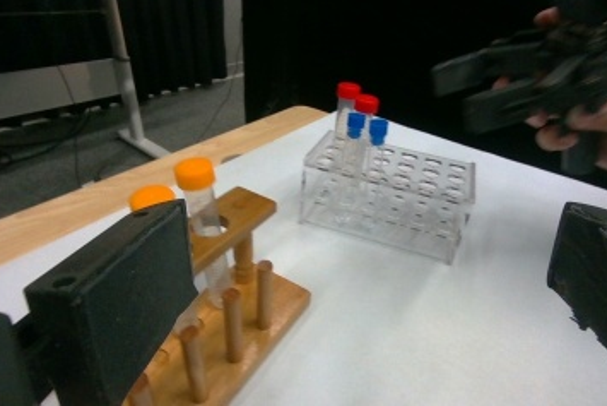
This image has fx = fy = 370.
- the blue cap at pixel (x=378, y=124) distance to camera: 12.4 in
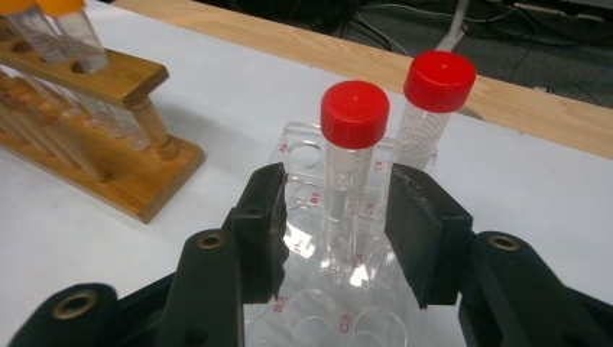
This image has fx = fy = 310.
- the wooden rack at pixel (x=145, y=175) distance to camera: 8.9 in
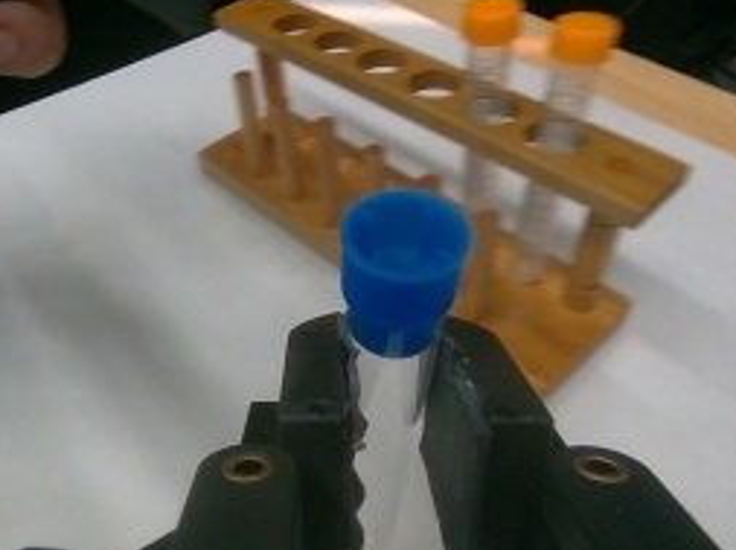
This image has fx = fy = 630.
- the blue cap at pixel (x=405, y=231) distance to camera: 2.7 in
